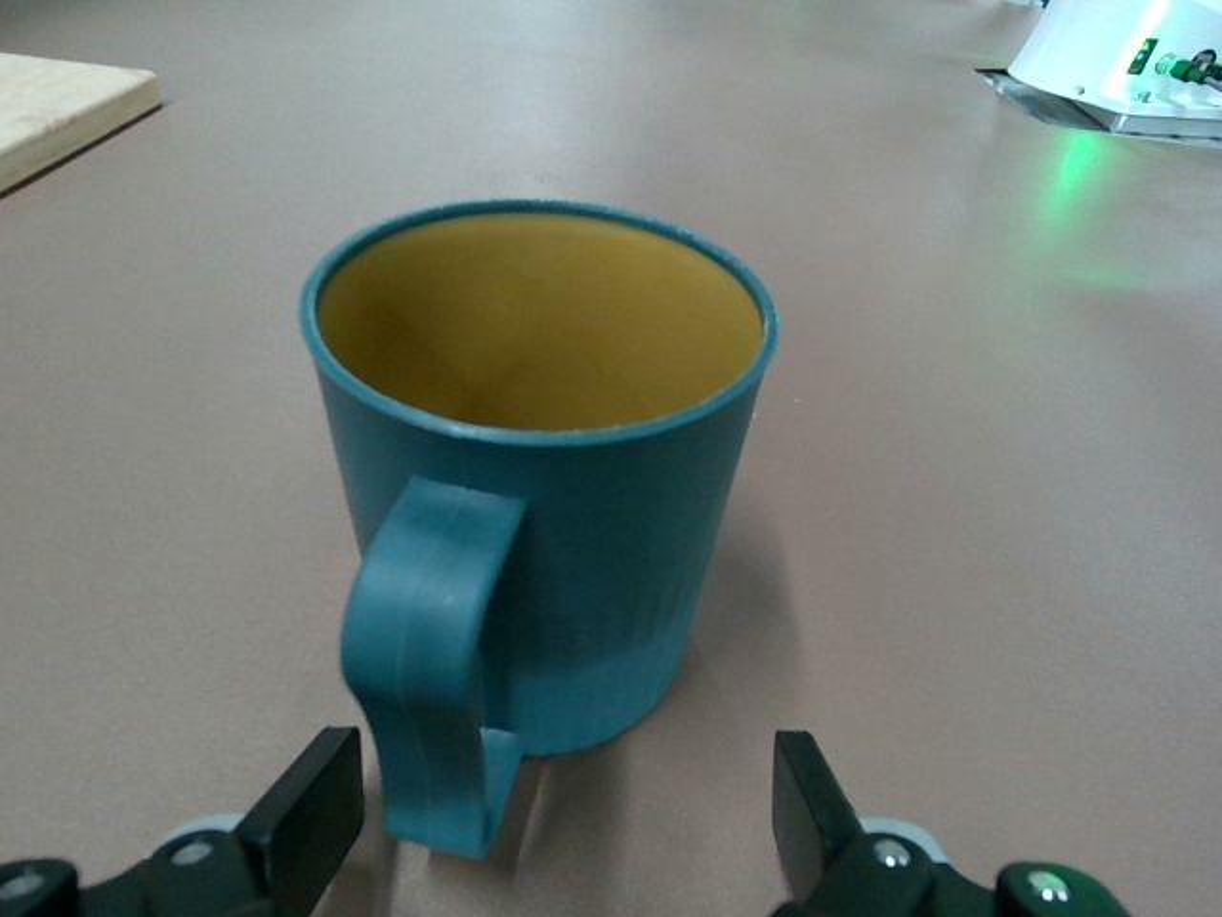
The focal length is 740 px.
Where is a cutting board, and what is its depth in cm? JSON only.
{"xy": [62, 106], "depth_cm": 38.7}
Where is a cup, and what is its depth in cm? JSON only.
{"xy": [541, 367], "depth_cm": 17.2}
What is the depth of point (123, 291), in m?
0.29
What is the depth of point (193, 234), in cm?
33.2
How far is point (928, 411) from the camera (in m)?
0.28
